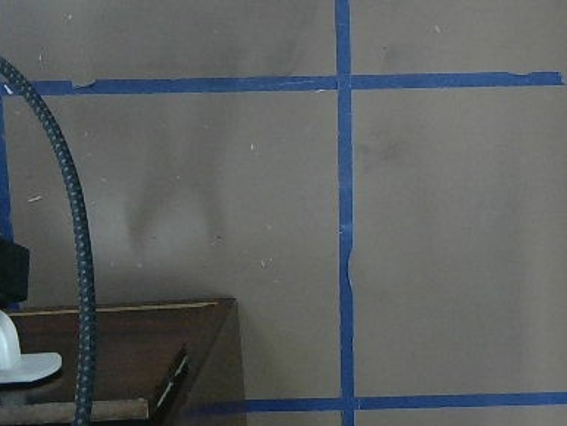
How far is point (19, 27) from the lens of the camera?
48.7 cm

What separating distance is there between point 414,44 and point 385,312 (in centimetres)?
19.5

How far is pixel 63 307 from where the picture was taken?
51.5 cm

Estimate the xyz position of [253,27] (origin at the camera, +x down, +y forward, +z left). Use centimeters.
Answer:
(-12.9, 47.5, 2.1)

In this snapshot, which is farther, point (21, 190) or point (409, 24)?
point (21, 190)

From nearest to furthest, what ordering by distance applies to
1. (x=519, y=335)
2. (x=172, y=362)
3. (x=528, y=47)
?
(x=172, y=362) → (x=528, y=47) → (x=519, y=335)

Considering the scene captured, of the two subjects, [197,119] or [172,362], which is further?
[197,119]

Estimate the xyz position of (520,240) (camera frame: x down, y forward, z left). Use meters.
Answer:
(0.020, 0.486, -0.173)

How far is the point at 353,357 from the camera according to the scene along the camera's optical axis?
0.51 meters

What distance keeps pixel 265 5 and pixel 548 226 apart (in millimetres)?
257

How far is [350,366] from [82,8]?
1.047 ft

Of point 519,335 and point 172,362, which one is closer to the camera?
point 172,362

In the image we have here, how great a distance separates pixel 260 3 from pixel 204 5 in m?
0.04

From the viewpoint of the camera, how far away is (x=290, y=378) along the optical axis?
51.6 centimetres

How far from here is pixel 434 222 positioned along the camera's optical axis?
48.9 cm

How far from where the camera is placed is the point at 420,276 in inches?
19.54

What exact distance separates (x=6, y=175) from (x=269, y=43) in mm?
210

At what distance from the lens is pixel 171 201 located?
500mm

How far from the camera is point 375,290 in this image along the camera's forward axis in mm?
500

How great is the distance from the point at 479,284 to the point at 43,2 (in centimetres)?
36.7

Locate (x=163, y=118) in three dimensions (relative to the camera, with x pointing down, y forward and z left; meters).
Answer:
(-0.067, 0.490, 0.084)

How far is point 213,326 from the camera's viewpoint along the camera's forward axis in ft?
1.48

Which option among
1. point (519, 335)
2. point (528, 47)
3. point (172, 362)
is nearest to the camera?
point (172, 362)
